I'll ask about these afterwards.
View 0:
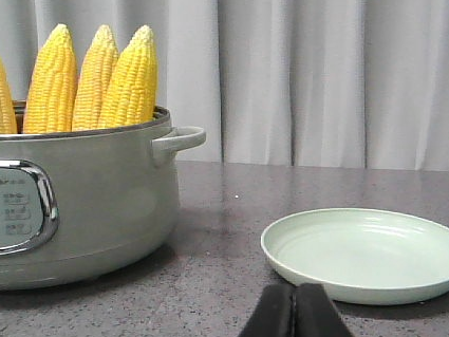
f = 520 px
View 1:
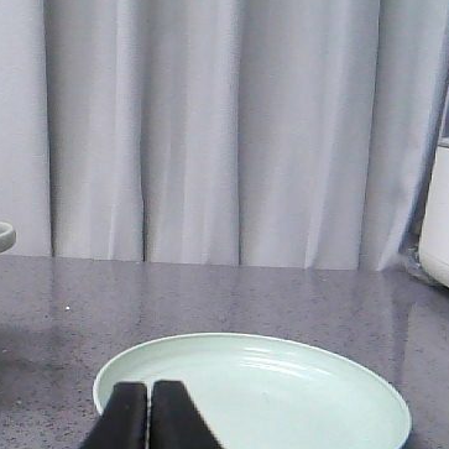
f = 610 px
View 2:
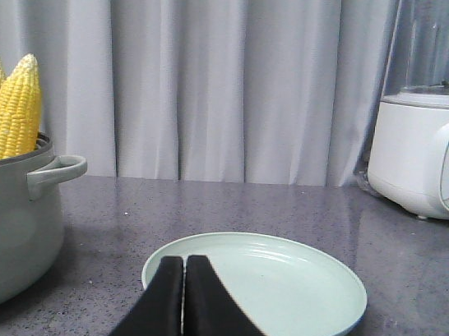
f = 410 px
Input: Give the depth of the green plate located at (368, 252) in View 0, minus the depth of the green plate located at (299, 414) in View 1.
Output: 10.9 cm
